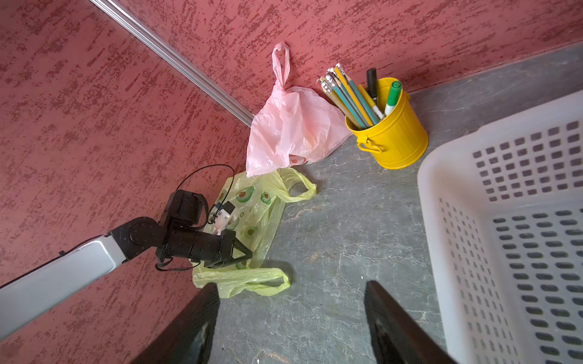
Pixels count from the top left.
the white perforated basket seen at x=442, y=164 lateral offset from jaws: Right 167 mm.
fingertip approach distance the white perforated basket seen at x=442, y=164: 145 mm.
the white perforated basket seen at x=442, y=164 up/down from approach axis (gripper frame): Up 1 mm.
